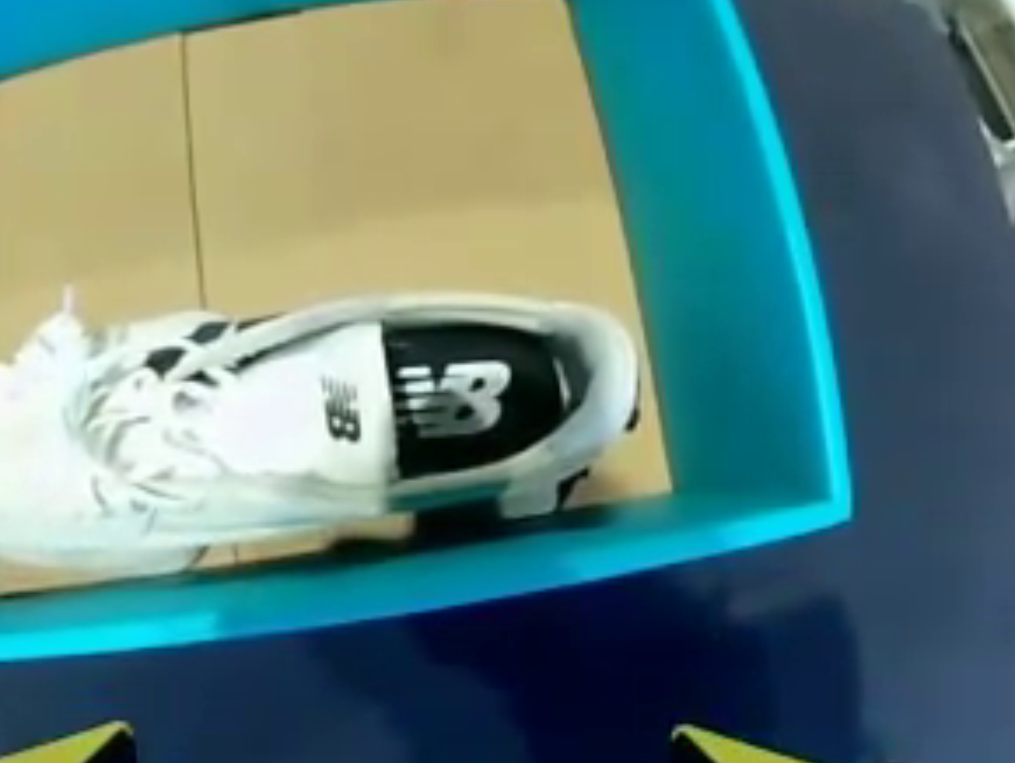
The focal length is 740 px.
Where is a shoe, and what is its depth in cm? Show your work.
Location: (152, 442)
Endpoints: (282, 318), (291, 535)
Size in pixels = √((291 − 282)² + (535 − 318)²) = 217 px
Real size ≈ 7.2 cm
Distance = focal length × real size ÷ size in pixels = 740 × 7.2 ÷ 217 = 24.6 cm
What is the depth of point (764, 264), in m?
0.23
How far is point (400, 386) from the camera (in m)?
0.29
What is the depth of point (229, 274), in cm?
33.6
